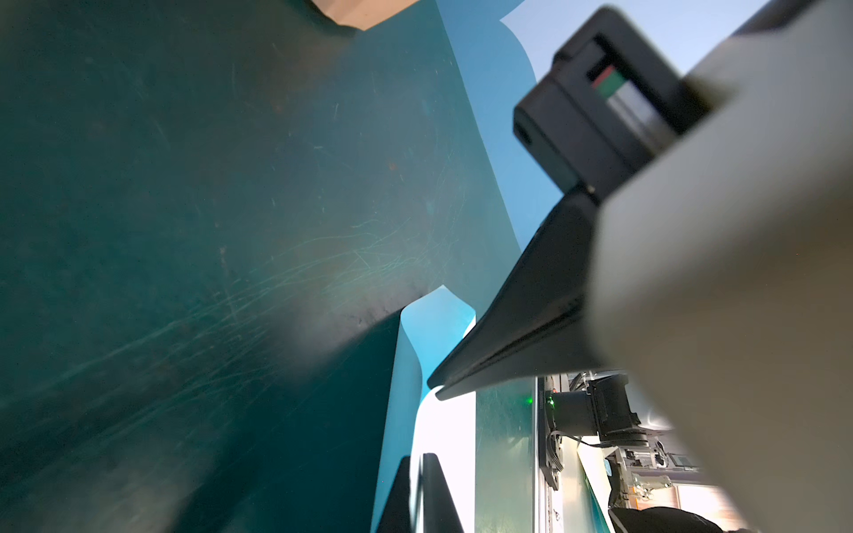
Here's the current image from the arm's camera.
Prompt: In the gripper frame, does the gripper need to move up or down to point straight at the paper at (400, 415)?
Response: Down

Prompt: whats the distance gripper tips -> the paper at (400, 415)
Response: About 5.3cm

